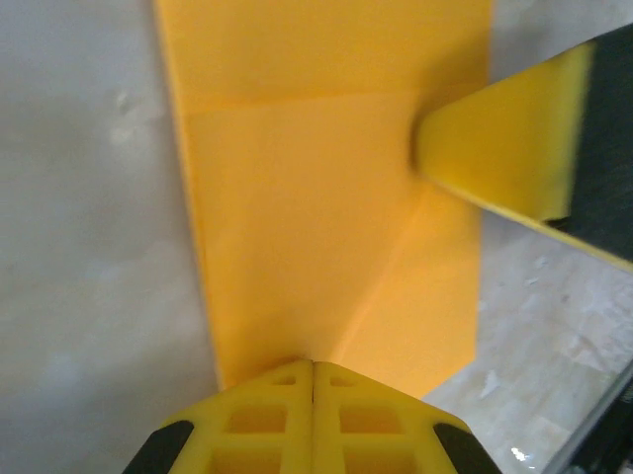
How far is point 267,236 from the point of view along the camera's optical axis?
8.1cm

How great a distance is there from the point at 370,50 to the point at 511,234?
9.5cm

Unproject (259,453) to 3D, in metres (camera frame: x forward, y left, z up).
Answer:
(0.059, 0.008, -0.033)

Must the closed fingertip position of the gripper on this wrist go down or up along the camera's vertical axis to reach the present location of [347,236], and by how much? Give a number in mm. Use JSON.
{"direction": "up", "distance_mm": 35}

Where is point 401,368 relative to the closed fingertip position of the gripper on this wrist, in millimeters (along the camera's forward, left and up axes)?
(27, -28, -6)

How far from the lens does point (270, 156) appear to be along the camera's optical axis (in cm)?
7.8

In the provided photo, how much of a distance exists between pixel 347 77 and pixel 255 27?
0.93 inches

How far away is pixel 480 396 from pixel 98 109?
16.7 centimetres

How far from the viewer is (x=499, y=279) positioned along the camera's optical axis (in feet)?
0.488

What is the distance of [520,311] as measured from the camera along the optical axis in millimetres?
166

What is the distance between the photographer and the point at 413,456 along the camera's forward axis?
0.191ft

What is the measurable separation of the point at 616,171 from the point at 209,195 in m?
0.076

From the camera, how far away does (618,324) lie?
0.263 metres

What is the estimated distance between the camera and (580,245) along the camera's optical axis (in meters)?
0.077

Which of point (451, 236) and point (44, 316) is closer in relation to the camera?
point (44, 316)

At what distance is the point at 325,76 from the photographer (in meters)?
0.083

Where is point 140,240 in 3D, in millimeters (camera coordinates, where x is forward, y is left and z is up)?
(68, 30, 0)

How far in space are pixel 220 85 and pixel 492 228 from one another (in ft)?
0.353

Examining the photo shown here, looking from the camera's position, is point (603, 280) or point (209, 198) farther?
point (603, 280)

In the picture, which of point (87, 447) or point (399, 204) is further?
point (399, 204)

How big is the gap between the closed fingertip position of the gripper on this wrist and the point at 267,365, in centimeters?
1.3

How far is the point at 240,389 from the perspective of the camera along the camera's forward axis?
7.6cm

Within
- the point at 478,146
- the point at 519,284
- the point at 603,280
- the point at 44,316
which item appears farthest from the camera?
the point at 603,280

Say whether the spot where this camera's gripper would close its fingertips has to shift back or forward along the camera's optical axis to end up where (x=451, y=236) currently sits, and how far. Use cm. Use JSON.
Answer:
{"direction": "forward", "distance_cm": 2.9}

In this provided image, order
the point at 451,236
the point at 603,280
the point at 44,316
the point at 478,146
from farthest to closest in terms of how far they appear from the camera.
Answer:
the point at 603,280
the point at 451,236
the point at 478,146
the point at 44,316

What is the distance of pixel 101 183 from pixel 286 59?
42 mm

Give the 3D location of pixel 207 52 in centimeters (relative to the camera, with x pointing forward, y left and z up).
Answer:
(6.8, 1.8, 3.3)
